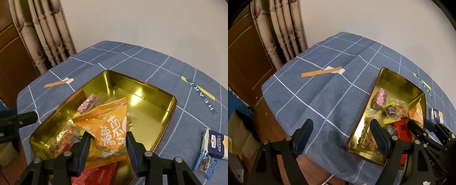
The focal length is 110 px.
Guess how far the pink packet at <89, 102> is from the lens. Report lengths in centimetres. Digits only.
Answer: 19.9
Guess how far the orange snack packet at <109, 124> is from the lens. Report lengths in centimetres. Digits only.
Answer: 10.9
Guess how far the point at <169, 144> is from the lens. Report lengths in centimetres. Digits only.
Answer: 15.2
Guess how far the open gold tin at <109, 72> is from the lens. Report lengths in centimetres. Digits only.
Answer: 24.6
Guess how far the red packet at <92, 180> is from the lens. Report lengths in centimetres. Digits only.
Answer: 9.0
